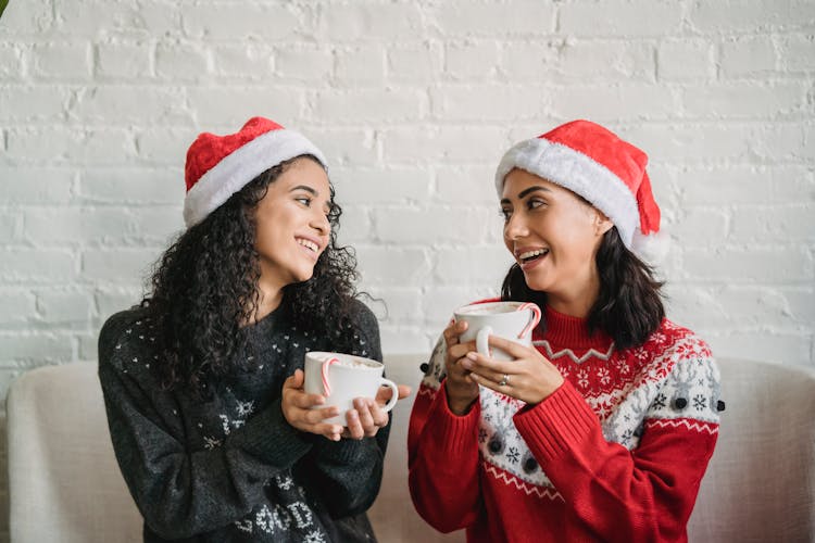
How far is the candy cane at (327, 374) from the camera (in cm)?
109.2
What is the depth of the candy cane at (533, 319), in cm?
113.5
